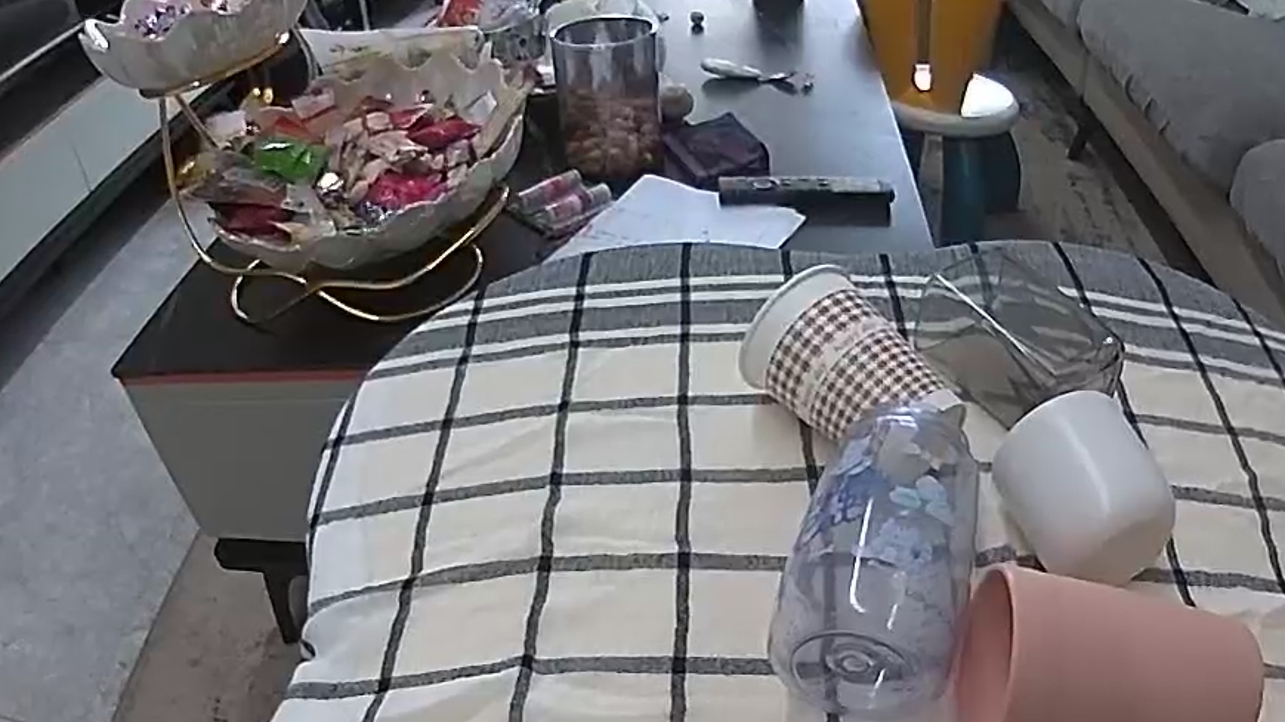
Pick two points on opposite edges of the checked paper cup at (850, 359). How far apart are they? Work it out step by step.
Physical span: about 6.3 cm
Endpoints: (792, 415), (890, 323)
Span in the image = sqrt((890 - 792)^2 + (415 - 323)^2) = 134 px
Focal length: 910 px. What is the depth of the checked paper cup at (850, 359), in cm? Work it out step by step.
Depth = focal length * physical span / span in the image = 910 * 6.3 / 134 = 42.8 cm
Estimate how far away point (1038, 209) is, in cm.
157.1
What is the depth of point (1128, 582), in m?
0.38
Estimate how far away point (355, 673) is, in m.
0.36
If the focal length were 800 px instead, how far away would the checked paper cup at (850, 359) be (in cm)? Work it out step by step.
Depth = focal length * physical span / span in the image = 800 * 6.3 / 134 = 37.6 cm
